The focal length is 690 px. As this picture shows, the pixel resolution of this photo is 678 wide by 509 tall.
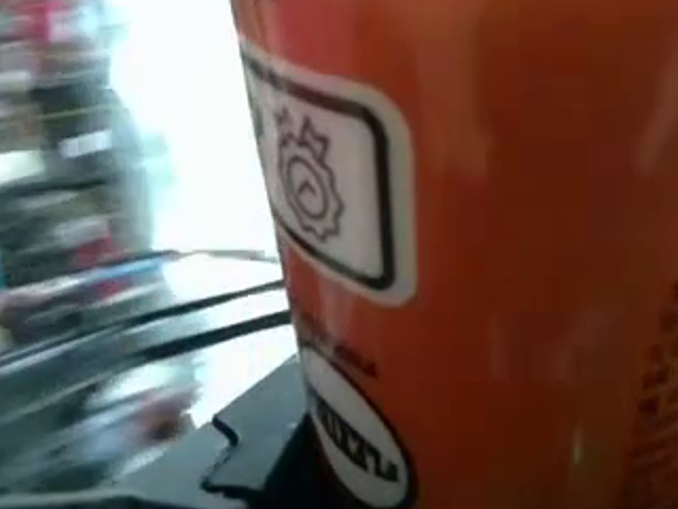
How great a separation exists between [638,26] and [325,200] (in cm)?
2.7

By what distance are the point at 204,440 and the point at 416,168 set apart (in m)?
0.041

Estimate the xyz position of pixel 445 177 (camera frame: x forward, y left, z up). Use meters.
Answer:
(0.049, -0.008, 0.006)

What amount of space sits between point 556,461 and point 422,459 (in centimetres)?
1.2

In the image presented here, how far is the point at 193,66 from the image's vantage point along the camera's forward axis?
368.3 centimetres

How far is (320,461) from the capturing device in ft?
0.262

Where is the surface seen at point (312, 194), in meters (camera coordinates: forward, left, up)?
(0.056, 0.002, 0.005)

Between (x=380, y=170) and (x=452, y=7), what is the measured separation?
13 millimetres

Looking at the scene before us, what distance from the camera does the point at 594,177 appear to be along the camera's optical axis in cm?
4.6

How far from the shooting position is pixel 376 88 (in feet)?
0.158

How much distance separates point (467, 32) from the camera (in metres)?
0.044

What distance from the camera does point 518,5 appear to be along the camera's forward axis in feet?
0.139

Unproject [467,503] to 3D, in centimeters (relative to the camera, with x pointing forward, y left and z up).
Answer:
(6.3, -1.2, -2.3)

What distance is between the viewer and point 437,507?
6.5 centimetres

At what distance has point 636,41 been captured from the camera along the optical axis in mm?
42

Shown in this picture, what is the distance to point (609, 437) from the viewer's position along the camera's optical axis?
57 mm

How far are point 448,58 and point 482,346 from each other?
2.3 centimetres
